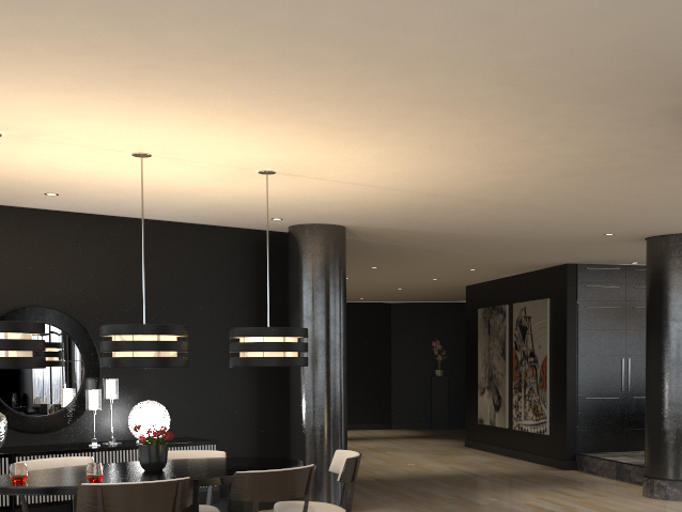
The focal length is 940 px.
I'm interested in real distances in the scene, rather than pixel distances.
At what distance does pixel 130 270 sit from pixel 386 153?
3375mm

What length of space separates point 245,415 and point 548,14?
6.10 metres

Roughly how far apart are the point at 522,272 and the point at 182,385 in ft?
21.3

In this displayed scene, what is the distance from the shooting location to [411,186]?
7104 mm

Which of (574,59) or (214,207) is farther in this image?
(214,207)

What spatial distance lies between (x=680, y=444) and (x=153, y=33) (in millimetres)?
7407

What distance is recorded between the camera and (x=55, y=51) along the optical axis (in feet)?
13.6

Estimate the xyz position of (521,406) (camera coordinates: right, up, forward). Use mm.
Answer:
(2629, -2179, 13537)

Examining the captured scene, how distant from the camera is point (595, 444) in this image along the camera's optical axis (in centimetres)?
1224

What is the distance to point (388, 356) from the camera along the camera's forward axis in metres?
20.2

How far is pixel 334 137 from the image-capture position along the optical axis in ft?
18.4

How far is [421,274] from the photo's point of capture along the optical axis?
13.9 meters

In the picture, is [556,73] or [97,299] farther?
[97,299]

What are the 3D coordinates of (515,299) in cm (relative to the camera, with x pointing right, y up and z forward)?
(259, -64, 1399)

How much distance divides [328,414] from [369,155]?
3.42 meters

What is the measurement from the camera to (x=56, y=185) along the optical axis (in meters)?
7.09

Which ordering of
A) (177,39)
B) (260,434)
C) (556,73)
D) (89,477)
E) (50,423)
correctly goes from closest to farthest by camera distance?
(177,39), (556,73), (89,477), (50,423), (260,434)

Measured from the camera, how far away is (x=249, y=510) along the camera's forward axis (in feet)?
29.2

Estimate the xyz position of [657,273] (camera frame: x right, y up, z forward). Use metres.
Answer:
(3.28, -0.17, 9.74)

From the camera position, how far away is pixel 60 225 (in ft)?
26.9

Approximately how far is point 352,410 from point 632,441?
8.44 metres

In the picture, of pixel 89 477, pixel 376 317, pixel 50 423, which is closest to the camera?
pixel 89 477

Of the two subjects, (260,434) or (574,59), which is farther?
(260,434)
